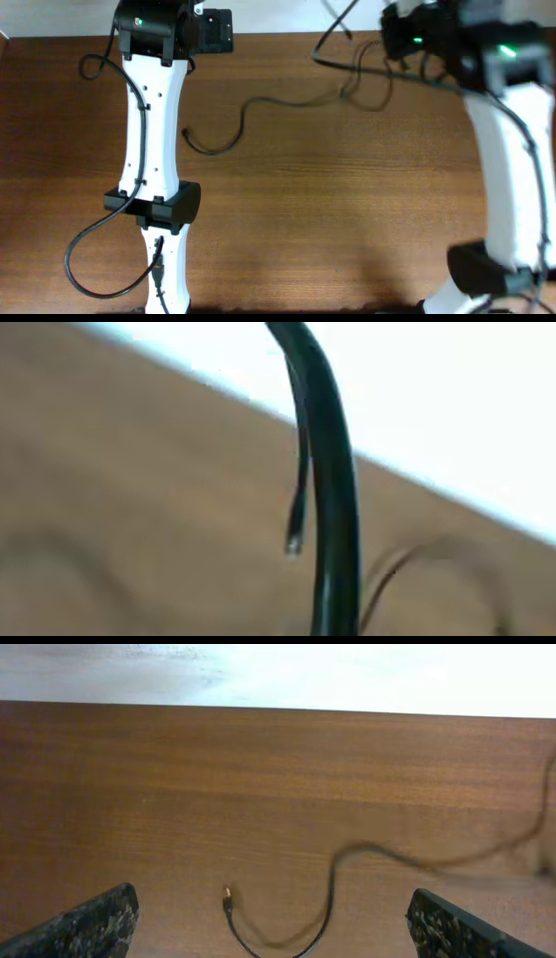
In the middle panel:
The estimated depth of the spot at 325,474 from the camera is three inches.
For the spot at 177,324 versus the spot at 424,410, closer to the camera is the spot at 424,410.
From the spot at 246,447 to the spot at 177,324 it is six inches.
Relative to the camera, the spot at 108,505 sits at a depth of twenty-one inches.
The picture puts the spot at 172,339 at a depth of twenty-four inches.
The camera sees the spot at 246,447 at a depth of twenty-three inches.
The z-distance from the camera to the spot at 40,530 is twenty-one inches.
